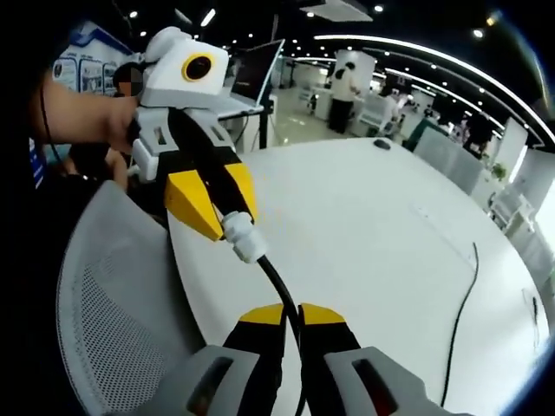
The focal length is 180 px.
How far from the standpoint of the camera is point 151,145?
95 mm

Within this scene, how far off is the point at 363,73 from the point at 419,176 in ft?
16.047

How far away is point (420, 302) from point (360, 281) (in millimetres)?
136

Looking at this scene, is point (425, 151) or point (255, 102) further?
point (425, 151)

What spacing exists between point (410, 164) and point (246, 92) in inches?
31.00

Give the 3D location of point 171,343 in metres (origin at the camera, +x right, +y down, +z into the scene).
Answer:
(-0.154, 0.173, 0.165)

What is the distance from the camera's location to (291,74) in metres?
4.327

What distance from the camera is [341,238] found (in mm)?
345

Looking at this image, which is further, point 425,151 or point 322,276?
point 425,151

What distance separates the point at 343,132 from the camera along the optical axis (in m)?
3.323

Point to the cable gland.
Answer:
[243, 238]

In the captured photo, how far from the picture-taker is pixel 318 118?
386.0cm

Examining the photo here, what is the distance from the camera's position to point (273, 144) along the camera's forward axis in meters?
2.520

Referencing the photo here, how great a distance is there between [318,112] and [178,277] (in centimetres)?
440.2

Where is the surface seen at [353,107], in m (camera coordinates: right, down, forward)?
(1.316, -2.112, 2.947)

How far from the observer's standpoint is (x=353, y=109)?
297.9 cm

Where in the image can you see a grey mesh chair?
(113, 329)

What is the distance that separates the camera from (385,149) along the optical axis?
0.793 m

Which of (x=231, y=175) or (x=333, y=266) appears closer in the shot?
(x=231, y=175)
